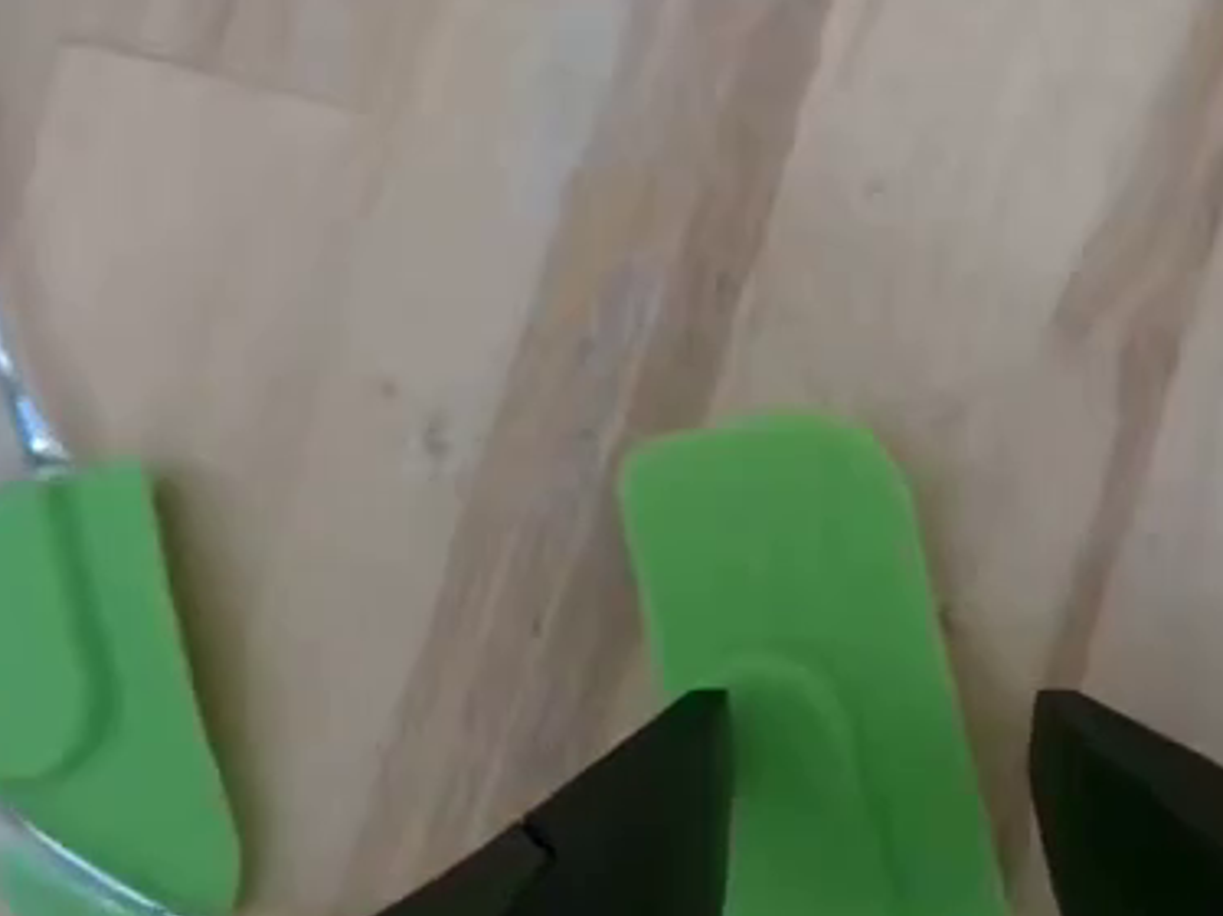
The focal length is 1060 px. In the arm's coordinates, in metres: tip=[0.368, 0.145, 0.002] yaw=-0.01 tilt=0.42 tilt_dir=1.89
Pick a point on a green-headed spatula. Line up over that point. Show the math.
Green-headed spatula: at (812, 718)
Going straight down, the gripper lands at: (875, 728)
Error right in the picture ≈ -0.006 m
Error up in the picture ≈ 0.002 m
Picture right, in the arm's axes = (cos(yaw), sin(yaw)) = (cos(-0.01), sin(-0.01)) = (1.000, -0.010)
Picture up, in the arm's axes = (-sin(yaw), cos(yaw)) = (0.010, 1.000)
Move = error right × picture right + error up × picture up = -0.006 × (1.000, -0.010) + 0.002 × (0.010, 1.000) = (-0.006, 0.002) m
New position = tip + move = (0.368, 0.145) + (-0.006, 0.002) = (0.362, 0.147) m
Length of the move = √((-0.006)² + 0.002²) = 0.006 m
Lined up before the move (within 0.02 m)? 0.006 < 0.02, so yes
